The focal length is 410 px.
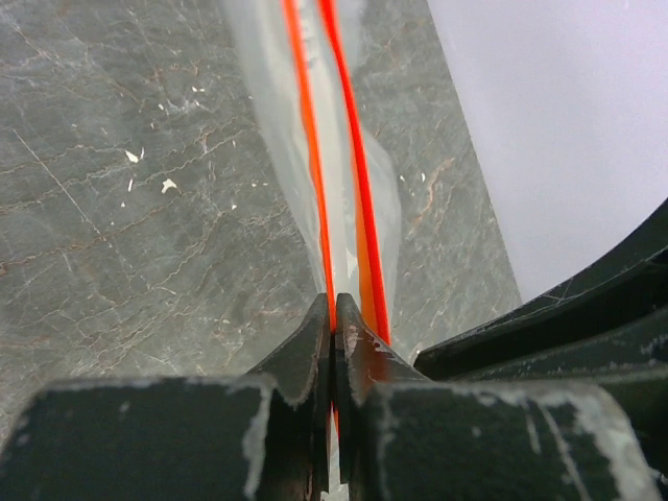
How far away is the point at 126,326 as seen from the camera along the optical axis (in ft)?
0.703

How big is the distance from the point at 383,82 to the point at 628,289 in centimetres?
39.4

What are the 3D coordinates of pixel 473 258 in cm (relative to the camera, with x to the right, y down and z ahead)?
(17.5, 1.1, 53.7)

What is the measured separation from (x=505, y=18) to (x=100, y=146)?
22.93 inches

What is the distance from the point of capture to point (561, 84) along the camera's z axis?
0.556 m

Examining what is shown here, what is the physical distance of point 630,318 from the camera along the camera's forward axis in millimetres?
133

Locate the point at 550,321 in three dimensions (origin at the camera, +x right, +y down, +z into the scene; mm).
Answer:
(73, 25, 141)

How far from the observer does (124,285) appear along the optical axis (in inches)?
8.58

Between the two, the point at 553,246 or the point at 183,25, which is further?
the point at 553,246

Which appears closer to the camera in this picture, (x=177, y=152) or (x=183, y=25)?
(x=177, y=152)

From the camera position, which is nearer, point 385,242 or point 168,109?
point 168,109

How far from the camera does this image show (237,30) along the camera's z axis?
0.316 meters

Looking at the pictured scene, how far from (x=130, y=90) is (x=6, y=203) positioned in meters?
0.097

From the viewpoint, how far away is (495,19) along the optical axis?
0.587 meters

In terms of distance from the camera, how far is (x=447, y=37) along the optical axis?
0.630m

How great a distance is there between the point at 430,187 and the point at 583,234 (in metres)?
0.265

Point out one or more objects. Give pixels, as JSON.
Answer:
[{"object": "zipper", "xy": [311, 157]}]

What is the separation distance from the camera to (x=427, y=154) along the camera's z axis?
1.650 feet
